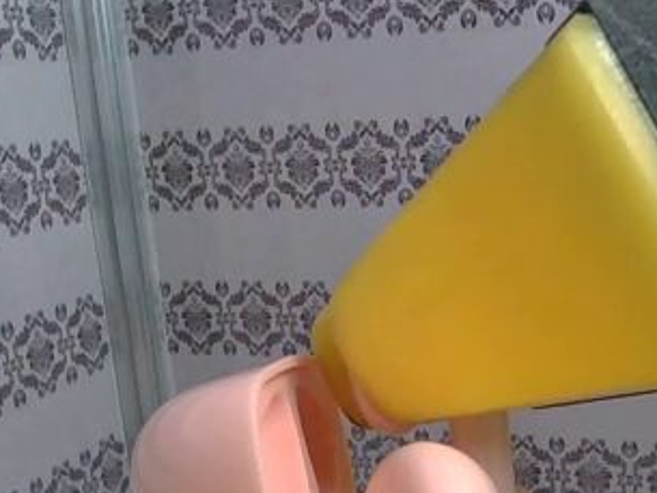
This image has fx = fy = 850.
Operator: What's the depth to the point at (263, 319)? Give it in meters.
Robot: About 0.771 meters.
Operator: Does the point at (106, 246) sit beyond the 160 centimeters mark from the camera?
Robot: No.
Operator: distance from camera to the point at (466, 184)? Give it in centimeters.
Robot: About 7.9 centimeters.
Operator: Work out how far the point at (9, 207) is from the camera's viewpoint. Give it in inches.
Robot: About 27.6 inches.
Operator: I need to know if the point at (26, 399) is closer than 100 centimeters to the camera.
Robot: Yes.
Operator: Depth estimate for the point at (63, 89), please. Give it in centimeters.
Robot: About 75.7 centimeters.
